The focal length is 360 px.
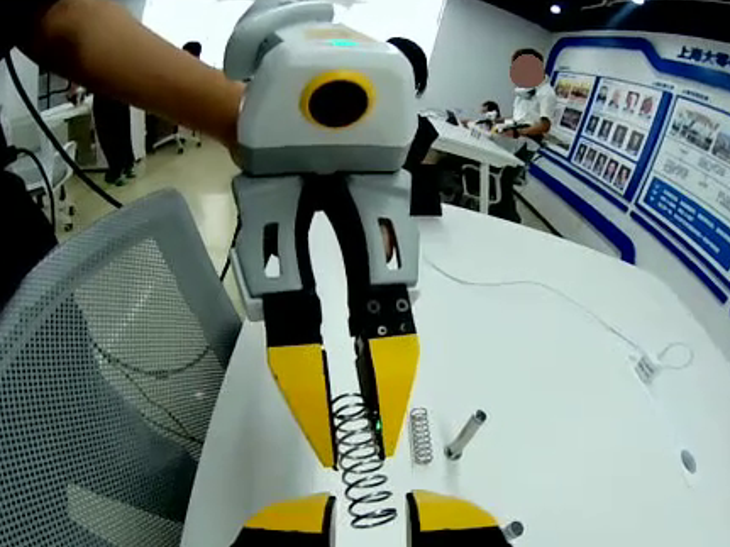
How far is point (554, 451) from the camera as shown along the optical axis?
0.290 metres

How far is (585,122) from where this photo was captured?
116.93 inches

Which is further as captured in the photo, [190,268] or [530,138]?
[530,138]

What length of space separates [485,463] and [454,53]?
4.783m

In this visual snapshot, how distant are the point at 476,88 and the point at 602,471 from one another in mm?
4755

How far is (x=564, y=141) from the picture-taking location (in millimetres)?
3352

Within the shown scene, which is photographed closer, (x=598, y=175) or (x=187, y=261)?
(x=187, y=261)

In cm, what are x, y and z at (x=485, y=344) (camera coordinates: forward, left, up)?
(41.8, -14.9, -8.6)

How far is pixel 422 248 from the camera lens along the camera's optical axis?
608 mm

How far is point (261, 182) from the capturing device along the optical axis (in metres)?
0.155

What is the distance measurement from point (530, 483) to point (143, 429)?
347 millimetres

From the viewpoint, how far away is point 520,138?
91.05 inches

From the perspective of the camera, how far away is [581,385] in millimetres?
385

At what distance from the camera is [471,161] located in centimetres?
229.6

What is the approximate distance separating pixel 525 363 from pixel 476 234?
0.378m

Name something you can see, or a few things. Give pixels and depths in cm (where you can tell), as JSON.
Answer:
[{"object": "mesh chair", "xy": [61, 449]}, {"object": "pin", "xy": [464, 436], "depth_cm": 25.7}]

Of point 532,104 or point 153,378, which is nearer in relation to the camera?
point 153,378

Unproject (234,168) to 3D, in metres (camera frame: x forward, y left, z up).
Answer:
(3.169, 1.238, 1.037)
